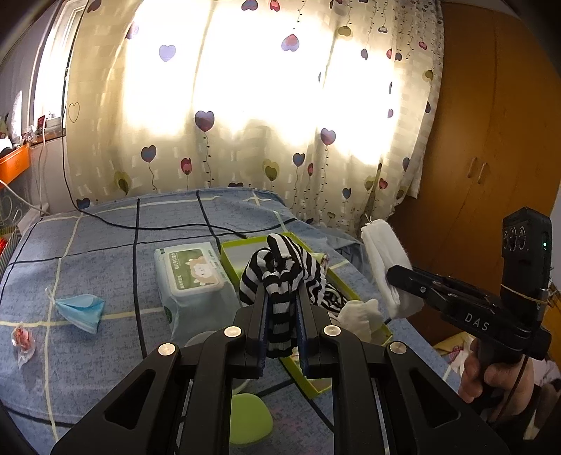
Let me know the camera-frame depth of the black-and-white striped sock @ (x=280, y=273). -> Around 11.6 cm
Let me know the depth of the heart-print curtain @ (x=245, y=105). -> Around 53.1 cm
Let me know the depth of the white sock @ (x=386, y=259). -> Around 18.5 cm
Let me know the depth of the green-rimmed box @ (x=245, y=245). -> Around 39.2 cm
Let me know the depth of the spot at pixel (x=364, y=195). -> Around 90.5 cm
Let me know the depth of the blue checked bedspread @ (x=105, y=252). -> Around 29.9 cm
